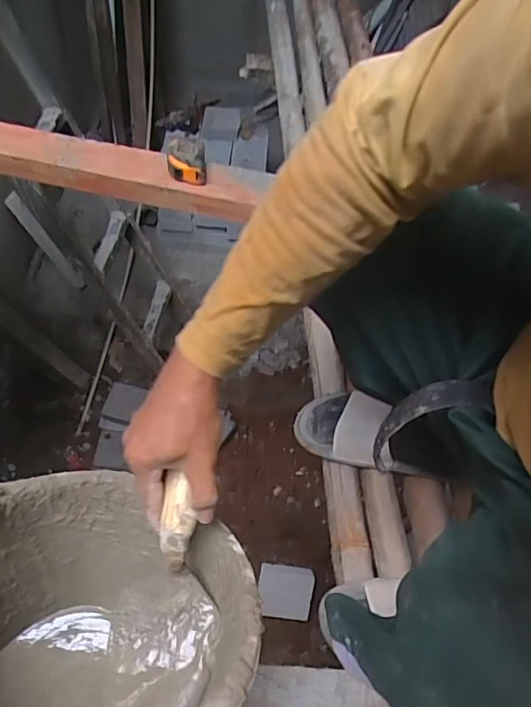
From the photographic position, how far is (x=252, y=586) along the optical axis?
0.382 metres

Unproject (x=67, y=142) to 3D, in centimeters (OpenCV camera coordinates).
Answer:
(-40.9, -42.8, 106.7)

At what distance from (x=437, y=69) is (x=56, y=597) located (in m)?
0.518

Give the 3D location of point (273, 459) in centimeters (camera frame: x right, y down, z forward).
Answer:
(3.1, 46.6, 219.0)

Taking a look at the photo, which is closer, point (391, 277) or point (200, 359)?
point (200, 359)

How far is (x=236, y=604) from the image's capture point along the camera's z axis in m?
0.375

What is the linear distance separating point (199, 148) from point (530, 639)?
0.987 meters

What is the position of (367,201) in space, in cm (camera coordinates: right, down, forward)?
(6.3, -9.4, 34.1)

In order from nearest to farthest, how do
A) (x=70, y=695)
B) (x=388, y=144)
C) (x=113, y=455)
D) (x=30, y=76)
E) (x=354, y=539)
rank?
(x=388, y=144) < (x=70, y=695) < (x=354, y=539) < (x=30, y=76) < (x=113, y=455)

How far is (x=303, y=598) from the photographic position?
6.504 feet

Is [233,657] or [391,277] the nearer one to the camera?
[233,657]

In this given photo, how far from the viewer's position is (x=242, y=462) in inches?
89.14

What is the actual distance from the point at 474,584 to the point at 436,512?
0.453 m

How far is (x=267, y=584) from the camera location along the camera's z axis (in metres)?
1.977

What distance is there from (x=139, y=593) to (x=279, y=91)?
1.071 m

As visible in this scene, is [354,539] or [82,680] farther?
[354,539]

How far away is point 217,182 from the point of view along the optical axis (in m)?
1.051

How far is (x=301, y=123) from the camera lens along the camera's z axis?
1.101 metres

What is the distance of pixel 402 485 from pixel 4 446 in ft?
6.784

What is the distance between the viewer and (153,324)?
230.4 cm

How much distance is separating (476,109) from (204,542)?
36.1 cm

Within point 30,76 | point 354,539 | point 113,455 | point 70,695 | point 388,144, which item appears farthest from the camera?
point 113,455

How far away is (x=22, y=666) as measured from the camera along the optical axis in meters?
0.417
